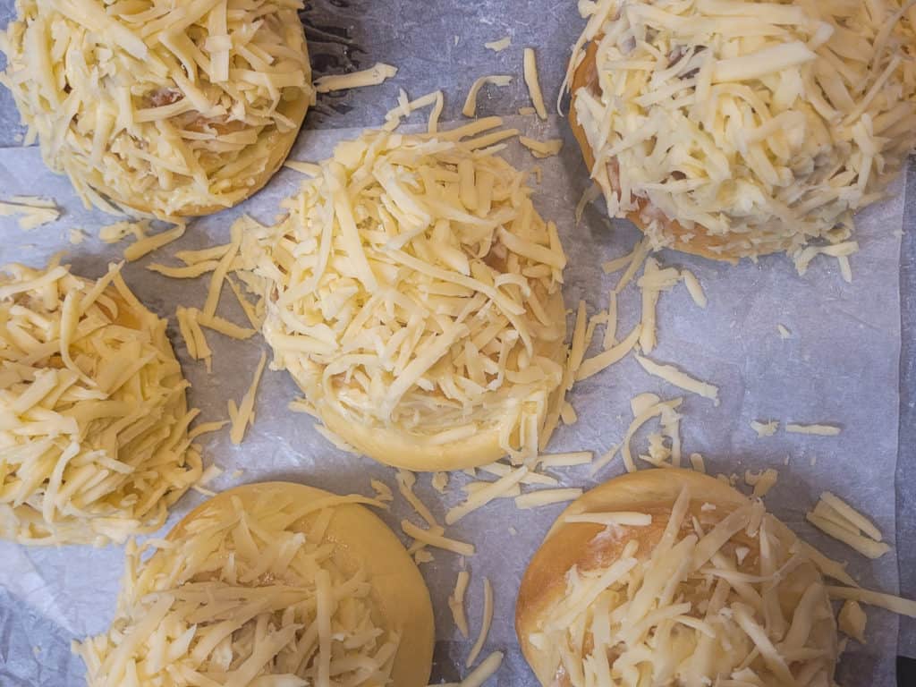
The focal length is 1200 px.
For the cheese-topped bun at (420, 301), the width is 9 cm.
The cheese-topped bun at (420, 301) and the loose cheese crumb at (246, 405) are 8 cm apart.
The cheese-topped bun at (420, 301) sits 30 cm from the camera.
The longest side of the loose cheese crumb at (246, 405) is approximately 3 cm.
